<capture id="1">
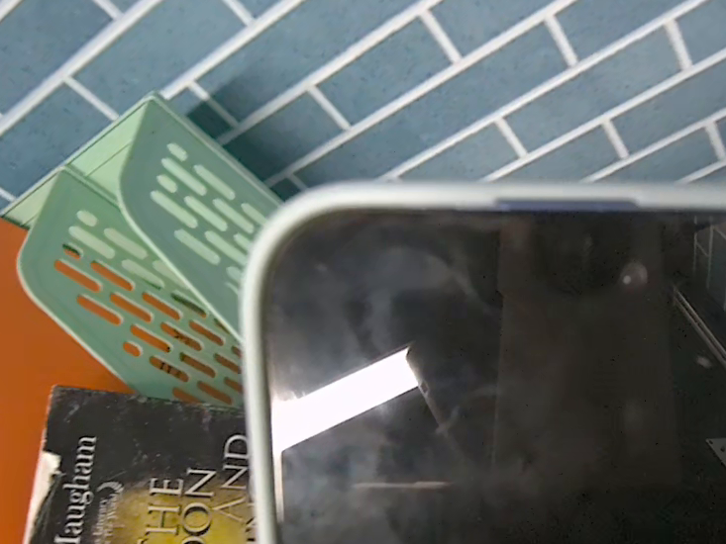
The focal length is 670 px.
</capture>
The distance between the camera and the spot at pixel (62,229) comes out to 17.6 inches.
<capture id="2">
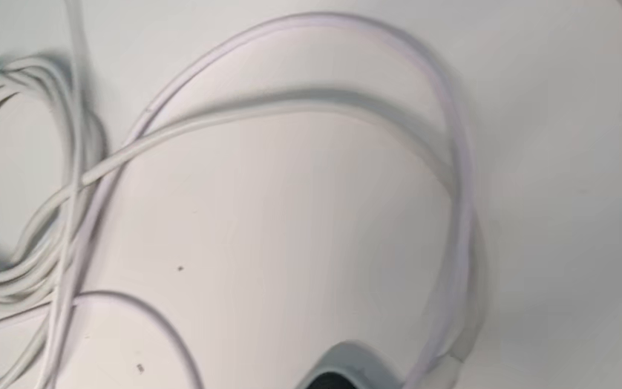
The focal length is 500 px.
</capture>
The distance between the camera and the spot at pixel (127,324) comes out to 9.4 inches.
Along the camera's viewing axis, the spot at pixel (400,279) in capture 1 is 3.1 inches out.
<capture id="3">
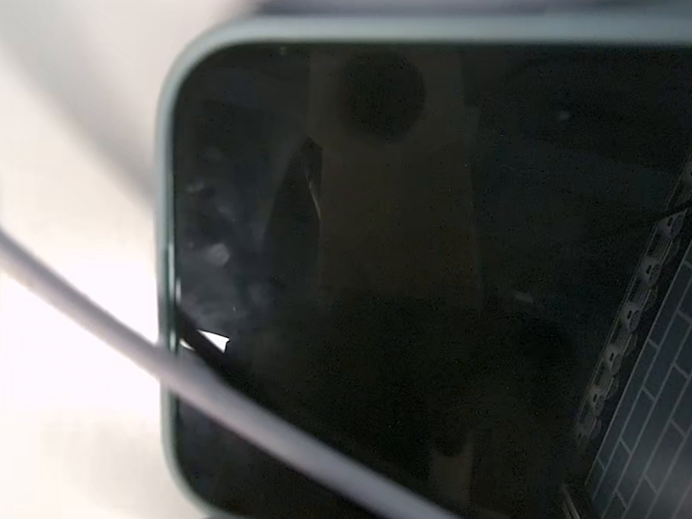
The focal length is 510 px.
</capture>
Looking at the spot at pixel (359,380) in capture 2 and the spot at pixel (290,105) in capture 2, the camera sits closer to the spot at pixel (359,380) in capture 2.
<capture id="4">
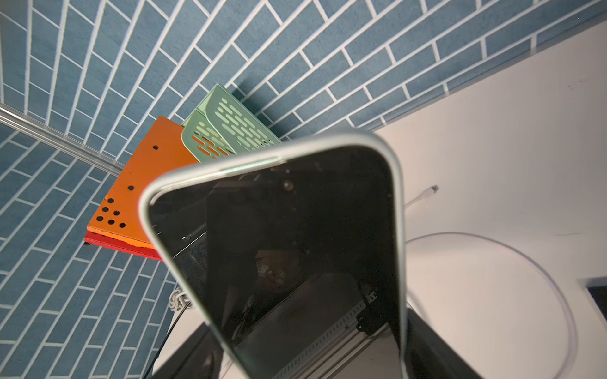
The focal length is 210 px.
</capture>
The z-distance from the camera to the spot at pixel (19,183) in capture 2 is 11.7 inches.
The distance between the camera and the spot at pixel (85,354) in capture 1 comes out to 18.3 inches.
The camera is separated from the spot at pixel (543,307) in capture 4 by 8.4 inches.
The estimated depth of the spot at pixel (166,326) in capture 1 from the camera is 18.5 inches.
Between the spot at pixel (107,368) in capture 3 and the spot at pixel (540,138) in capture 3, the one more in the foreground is the spot at pixel (540,138) in capture 3.
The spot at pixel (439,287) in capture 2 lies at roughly 6.9 inches from the camera.
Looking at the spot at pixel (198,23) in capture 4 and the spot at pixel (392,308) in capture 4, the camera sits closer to the spot at pixel (392,308) in capture 4.
